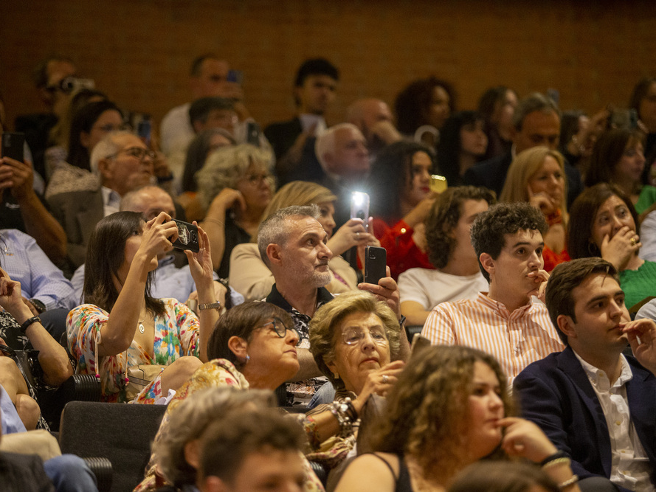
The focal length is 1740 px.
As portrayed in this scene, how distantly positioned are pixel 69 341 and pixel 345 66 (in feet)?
25.2

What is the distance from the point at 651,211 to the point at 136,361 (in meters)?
4.31

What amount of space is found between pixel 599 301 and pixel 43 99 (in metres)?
6.27

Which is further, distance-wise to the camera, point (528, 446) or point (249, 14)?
point (249, 14)

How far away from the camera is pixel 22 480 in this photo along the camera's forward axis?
3675mm

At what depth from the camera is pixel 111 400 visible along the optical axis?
5.73 metres

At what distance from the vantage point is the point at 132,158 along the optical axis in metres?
8.73

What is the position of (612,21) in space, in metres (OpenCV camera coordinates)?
(2.30, -1.82, 14.08)

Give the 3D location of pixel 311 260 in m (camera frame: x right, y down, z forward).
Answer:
(-0.06, 0.05, 6.48)

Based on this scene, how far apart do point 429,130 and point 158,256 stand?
4346 millimetres

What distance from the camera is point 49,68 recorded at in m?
10.8

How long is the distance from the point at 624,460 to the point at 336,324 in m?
0.98

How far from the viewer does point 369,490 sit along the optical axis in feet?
12.2

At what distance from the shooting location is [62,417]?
15.1 feet

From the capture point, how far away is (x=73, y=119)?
9.50 meters

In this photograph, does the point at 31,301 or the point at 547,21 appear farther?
the point at 547,21

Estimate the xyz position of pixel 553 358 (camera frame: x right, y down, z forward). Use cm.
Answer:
(68, 34, 528)

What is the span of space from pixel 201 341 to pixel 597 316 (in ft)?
4.75

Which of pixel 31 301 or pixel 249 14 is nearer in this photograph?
pixel 31 301

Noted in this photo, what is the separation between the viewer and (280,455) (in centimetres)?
336

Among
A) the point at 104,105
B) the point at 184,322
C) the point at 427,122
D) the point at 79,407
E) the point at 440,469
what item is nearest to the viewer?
the point at 440,469

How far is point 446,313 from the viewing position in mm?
6113

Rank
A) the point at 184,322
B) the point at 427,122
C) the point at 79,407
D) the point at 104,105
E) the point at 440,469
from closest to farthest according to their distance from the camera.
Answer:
the point at 440,469 < the point at 79,407 < the point at 184,322 < the point at 104,105 < the point at 427,122
